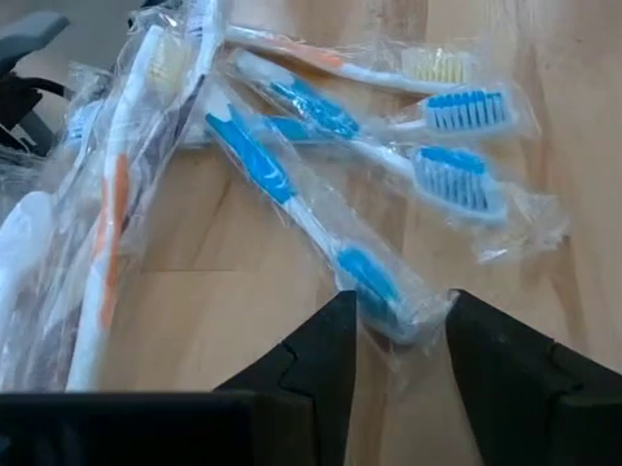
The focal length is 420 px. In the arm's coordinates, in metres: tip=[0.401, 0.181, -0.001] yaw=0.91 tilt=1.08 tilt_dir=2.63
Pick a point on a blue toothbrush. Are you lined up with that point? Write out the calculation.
Blue toothbrush: pixel (262, 162)
Spot straight below the gripper: (400, 305)
Error right in the picture ≈ -0.043 m
Error up in the picture ≈ 0.057 m
Picture right, in the arm's axes = (cos(yaw), sin(yaw)) = (cos(0.91), sin(0.91)) = (0.614, 0.790)
Picture up, in the arm's axes = (-sin(yaw), cos(yaw)) = (-0.790, 0.614)
Move = error right · picture right + error up · picture up = -0.043 · (0.614, 0.790) + 0.057 · (-0.790, 0.614) = (-0.071, 0.001) m
New position = tip + move = (0.401, 0.181) + (-0.071, 0.001) = (0.330, 0.182) m
Length of the move = √((-0.071)² + 0.001²) = 0.071 m
Lined up (within 0.02 m)? 0.071 ≥ 0.02, so no
